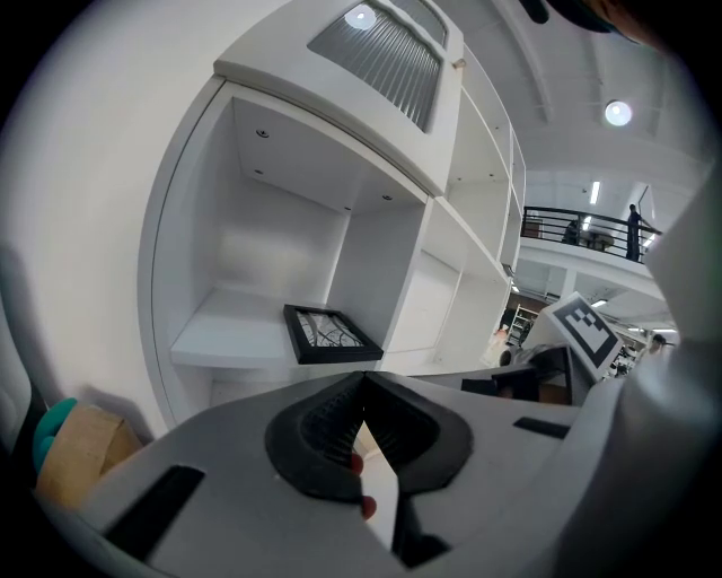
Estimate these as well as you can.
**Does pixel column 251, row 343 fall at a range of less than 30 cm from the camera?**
Yes.

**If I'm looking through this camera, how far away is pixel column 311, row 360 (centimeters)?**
18.6 cm.

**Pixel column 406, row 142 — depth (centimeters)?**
16.2 cm.

